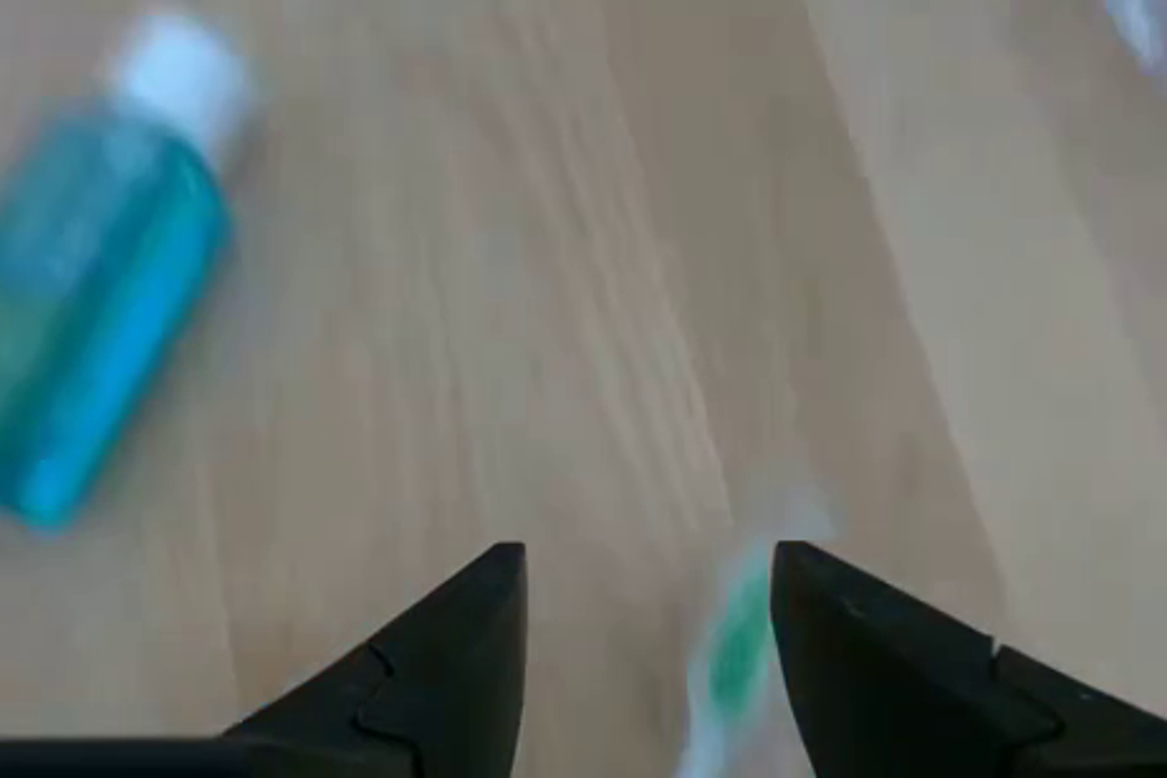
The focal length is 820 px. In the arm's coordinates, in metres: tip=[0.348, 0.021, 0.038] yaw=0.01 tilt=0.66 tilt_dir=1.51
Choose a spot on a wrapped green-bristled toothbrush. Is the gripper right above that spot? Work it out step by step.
Wrapped green-bristled toothbrush: at (726, 658)
Going straight down, the gripper lands at: (615, 603)
Gap right in the image ≈ 0.020 m
Gap up in the image ≈ -0.009 m
Image right, in the arm's axes = (cos(yaw), sin(yaw)) = (cos(0.01), sin(0.01)) = (1.000, 0.010)
Image up, in the arm's axes = (-sin(yaw), cos(yaw)) = (-0.010, 1.000)
Move = gap right × image right + gap up × image up = 0.020 × (1.000, 0.010) + (-0.009) × (-0.010, 1.000) = (0.020, -0.009) m
New position = tip + move = (0.348, 0.021) + (0.020, -0.009) = (0.368, 0.012) m
Distance to move = √(0.020² + (-0.009)²) = 0.022 m
Lined up (within 0.02 m)? 0.022 ≥ 0.02, so no
